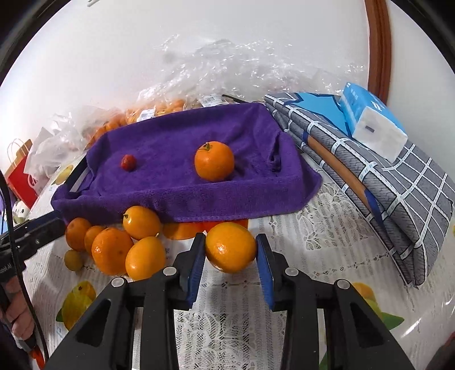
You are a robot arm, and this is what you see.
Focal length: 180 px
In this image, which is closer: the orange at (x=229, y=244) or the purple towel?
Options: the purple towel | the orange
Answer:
the orange
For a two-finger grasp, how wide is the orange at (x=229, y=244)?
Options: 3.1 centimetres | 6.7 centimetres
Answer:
3.1 centimetres
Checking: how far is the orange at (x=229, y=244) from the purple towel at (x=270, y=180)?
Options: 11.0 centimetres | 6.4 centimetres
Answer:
6.4 centimetres
